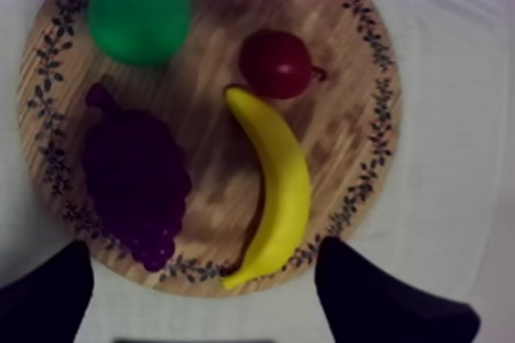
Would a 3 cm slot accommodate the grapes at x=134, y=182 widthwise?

No

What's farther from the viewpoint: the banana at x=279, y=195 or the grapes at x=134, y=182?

The banana

